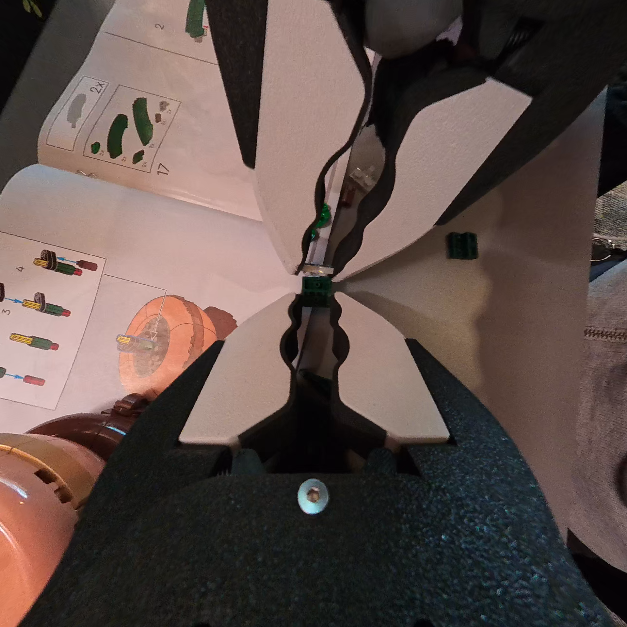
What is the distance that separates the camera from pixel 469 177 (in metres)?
0.08

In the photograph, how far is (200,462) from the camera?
0.06 meters

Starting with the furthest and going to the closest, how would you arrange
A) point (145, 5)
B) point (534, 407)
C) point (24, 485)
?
1. point (145, 5)
2. point (534, 407)
3. point (24, 485)

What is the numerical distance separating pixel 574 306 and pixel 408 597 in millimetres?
202

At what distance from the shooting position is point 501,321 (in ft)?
0.53

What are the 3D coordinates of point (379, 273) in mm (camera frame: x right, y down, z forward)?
(40, -24, 160)

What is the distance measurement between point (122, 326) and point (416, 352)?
0.490ft

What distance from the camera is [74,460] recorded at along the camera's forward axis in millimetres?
84

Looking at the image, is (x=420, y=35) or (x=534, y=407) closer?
(x=420, y=35)

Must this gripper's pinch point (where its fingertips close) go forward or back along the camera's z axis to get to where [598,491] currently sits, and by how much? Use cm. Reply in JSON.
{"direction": "forward", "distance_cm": 3.8}

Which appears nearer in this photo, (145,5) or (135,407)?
(135,407)

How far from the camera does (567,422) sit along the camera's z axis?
153mm

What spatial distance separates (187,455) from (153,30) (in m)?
0.26

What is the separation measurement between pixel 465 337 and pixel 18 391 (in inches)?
9.64

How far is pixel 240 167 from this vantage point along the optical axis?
0.16 meters

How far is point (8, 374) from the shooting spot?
0.14m

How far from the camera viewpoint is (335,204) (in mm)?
162

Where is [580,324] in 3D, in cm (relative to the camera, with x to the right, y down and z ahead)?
(16.6, 0.7, 16.3)

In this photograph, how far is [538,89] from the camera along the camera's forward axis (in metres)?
0.06

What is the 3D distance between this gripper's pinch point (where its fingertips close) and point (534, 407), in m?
0.14

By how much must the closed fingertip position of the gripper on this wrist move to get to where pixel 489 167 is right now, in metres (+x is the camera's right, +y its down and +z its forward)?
(0.053, -0.035, -0.065)

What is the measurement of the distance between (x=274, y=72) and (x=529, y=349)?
7.36 inches

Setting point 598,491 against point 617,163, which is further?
point 617,163

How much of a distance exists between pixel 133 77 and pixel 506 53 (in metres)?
0.21

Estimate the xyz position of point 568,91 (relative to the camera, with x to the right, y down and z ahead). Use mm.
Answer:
(62, -54, 64)

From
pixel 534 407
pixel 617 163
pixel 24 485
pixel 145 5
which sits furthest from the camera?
pixel 617 163

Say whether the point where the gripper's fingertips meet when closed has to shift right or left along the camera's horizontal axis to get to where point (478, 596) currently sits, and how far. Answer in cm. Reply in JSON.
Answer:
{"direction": "right", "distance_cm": 2.4}
